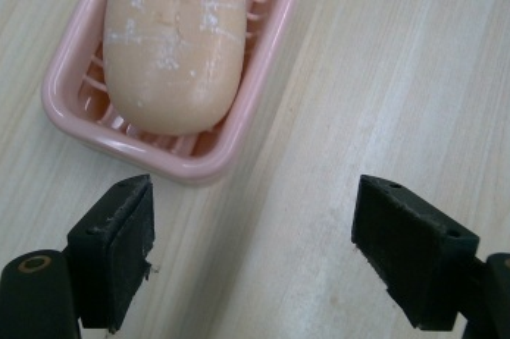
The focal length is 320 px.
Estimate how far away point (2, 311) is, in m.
0.052
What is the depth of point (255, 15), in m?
0.151
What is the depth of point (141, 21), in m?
0.121
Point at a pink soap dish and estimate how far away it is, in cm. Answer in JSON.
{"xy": [190, 157], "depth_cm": 13.0}
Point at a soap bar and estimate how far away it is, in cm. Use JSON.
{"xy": [172, 40], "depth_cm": 12.0}
